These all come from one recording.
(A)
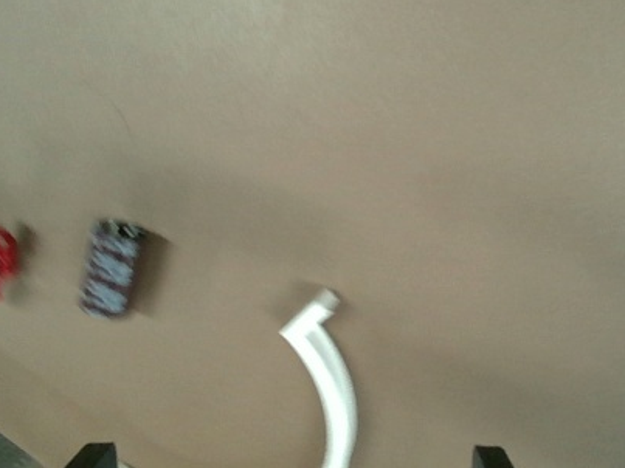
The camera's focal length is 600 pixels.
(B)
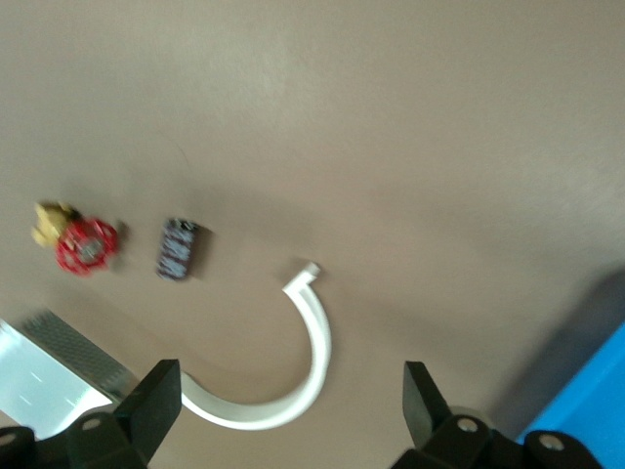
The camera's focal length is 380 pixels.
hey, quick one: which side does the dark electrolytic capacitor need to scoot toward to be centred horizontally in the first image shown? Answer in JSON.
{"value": "right"}
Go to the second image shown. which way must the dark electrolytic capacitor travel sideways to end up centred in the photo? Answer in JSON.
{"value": "right"}
